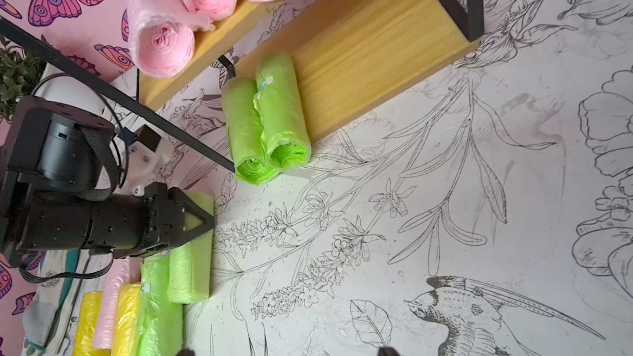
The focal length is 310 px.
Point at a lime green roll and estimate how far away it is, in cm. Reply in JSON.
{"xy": [278, 101], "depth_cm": 35.7}
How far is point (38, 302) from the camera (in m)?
0.594
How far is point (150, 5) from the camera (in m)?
0.224
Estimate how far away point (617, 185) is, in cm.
22.4
